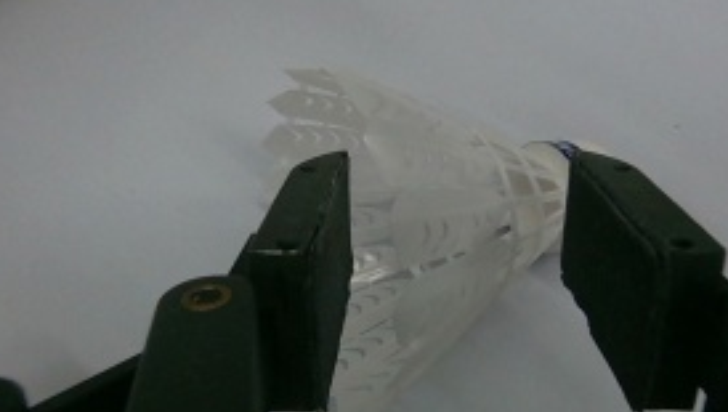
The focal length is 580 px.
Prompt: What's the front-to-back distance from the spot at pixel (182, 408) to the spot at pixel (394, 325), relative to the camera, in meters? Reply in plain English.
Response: The depth of the spot at pixel (394, 325) exceeds that of the spot at pixel (182, 408) by 0.057 metres.

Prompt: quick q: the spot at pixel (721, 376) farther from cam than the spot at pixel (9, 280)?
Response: nope

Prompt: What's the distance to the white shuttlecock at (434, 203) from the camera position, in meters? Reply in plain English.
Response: The distance between the lens and the white shuttlecock at (434, 203) is 0.114 metres.

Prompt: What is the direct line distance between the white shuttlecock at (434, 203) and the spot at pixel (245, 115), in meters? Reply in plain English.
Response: The actual distance between the white shuttlecock at (434, 203) and the spot at pixel (245, 115) is close to 0.061 metres.

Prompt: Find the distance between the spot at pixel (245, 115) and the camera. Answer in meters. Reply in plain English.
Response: The z-distance from the camera to the spot at pixel (245, 115) is 0.150 metres.

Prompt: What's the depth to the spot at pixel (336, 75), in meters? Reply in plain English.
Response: The spot at pixel (336, 75) appears at a camera distance of 0.155 metres.

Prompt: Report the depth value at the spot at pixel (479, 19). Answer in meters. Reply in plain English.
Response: Along the camera's viewing axis, the spot at pixel (479, 19) is 0.167 metres out.

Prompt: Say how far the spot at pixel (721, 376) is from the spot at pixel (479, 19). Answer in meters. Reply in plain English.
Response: The vector from the spot at pixel (721, 376) to the spot at pixel (479, 19) has a length of 0.127 metres.

